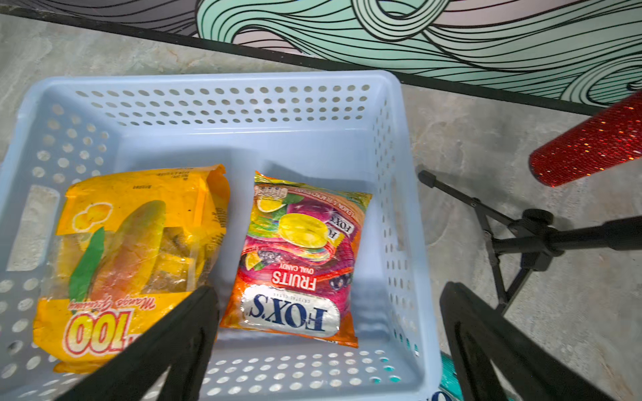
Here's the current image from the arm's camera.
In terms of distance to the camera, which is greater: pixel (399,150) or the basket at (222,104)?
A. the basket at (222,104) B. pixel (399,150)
A
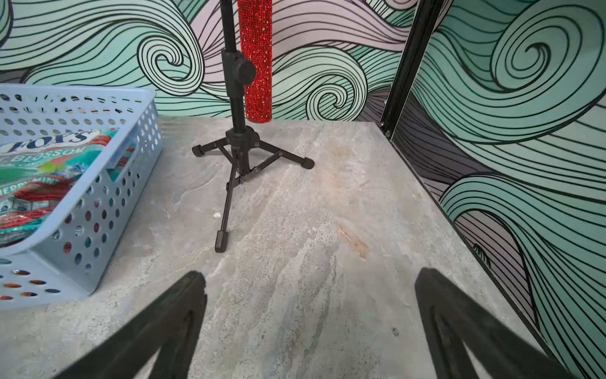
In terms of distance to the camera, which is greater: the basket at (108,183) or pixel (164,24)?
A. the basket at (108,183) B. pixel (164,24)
B
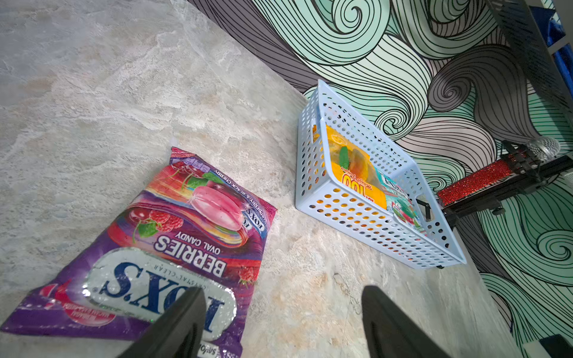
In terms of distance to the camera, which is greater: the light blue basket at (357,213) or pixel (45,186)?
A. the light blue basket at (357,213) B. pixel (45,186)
A
